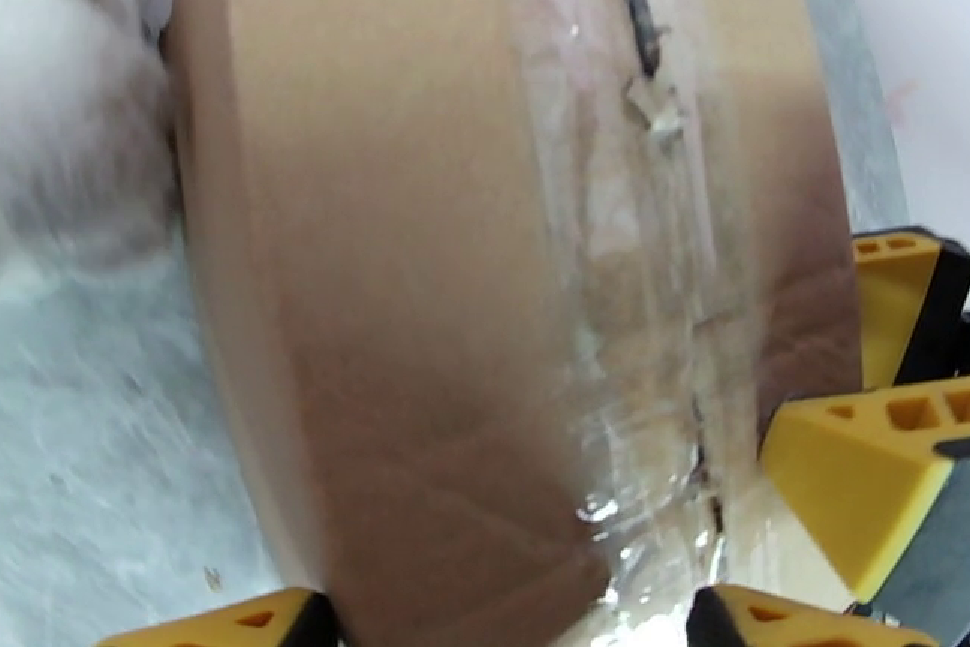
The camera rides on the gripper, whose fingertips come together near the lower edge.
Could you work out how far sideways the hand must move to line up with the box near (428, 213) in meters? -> 0.014 meters left
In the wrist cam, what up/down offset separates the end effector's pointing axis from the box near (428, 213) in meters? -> 0.058 meters up
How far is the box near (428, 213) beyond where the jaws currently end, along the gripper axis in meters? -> 0.019 meters
